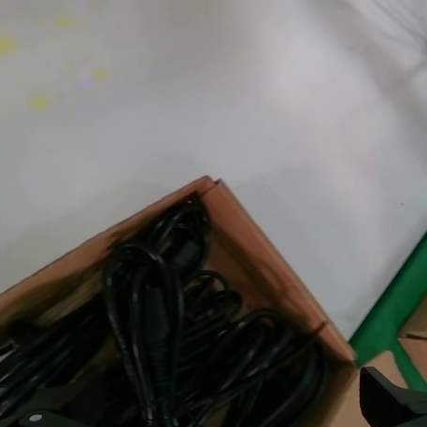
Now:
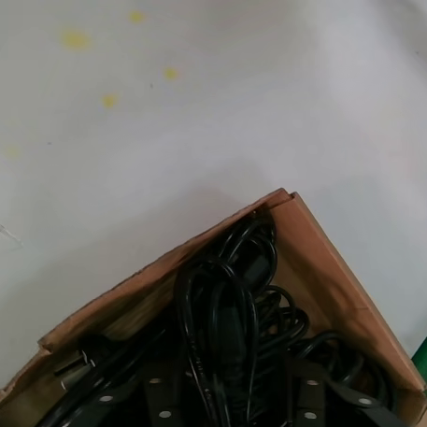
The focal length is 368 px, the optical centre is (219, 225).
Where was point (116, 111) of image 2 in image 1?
[46, 111]
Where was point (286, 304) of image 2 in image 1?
[222, 287]
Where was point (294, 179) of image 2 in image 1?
[230, 170]
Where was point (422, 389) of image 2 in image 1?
[352, 359]
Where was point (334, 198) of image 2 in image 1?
[272, 186]
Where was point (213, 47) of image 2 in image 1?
[145, 47]
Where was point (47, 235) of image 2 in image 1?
out of view
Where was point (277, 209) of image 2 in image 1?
[206, 196]
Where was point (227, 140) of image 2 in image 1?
[161, 135]
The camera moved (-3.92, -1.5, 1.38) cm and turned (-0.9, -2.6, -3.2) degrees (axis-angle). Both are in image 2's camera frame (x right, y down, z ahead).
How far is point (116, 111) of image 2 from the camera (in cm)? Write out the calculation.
Same point in image 1: (46, 111)
Lens distortion: small
Without the rotation = (46, 111) rotated by (0.9, 2.6, 3.2) degrees = (72, 98)
Disparity in x = 72 - 116 = -44 px
Pixels from centre = 72 - 219 = -147 px
Depth = (focal length × move right - pixels from centre × move ahead) / disparity = (368 × (-3.92) - (-147) × 1.38) / (-44) = (-1442.56 - (-202.86)) / (-44) = -1239.7 / (-44) = 28.2 cm
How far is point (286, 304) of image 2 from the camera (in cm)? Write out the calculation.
Same point in image 1: (222, 287)
Lens distortion: small
Without the rotation = (222, 287) rotated by (0.9, 2.6, 3.2) degrees = (235, 282)
Disparity in x = 235 - 286 = -51 px
Pixels from centre = 235 - 219 = 16 px
Depth = (focal length × move right - pixels from centre × move ahead) / disparity = (368 × (-3.92) - 16 × 1.38) / (-51) = (-1442.56 - 22.08) / (-51) = -1464.64 / (-51) = 28.7 cm
